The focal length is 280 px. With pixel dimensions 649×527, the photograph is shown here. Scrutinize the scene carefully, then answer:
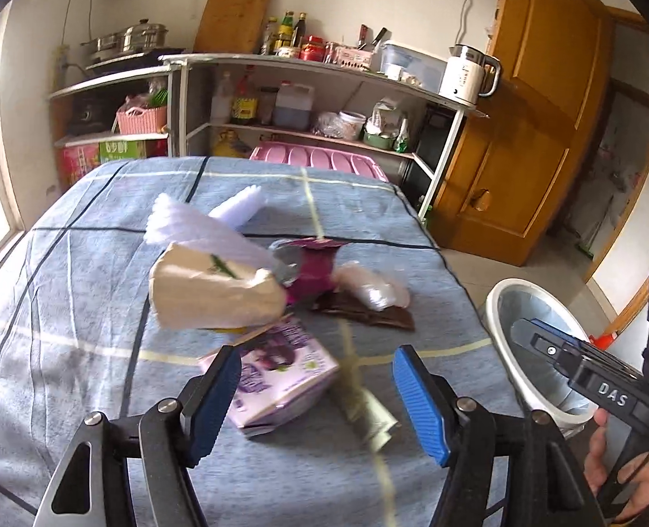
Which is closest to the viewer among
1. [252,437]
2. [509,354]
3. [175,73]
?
[252,437]

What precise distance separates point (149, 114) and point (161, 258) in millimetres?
959

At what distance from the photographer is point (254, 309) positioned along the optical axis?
16.9 centimetres

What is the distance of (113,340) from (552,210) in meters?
1.835

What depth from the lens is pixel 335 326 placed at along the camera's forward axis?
22.8 cm

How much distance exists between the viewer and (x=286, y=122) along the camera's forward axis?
1.122 meters

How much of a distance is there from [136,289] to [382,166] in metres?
1.356

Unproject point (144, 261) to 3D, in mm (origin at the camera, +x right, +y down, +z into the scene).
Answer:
(-181, -4, 237)

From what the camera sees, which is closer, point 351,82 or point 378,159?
point 351,82

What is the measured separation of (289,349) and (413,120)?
1392 millimetres

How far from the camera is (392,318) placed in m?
0.237

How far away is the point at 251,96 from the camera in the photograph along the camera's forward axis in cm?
103.1

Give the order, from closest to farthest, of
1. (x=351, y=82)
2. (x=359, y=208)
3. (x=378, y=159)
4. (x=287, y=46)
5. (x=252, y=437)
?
(x=252, y=437) < (x=359, y=208) < (x=287, y=46) < (x=351, y=82) < (x=378, y=159)

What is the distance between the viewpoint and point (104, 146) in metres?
0.837

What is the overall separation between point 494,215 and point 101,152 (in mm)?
1923

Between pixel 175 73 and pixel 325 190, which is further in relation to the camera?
pixel 175 73

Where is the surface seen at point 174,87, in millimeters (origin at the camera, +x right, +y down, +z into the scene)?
(-517, -624, 718)

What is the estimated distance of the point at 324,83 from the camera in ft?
3.672

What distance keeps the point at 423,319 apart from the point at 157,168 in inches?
17.74

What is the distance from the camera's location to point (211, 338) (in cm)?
19.5

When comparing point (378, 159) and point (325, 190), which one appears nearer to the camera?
point (325, 190)

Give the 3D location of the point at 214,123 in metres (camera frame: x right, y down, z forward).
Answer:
(-0.494, -0.643, 1.071)

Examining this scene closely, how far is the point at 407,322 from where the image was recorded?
0.240 meters
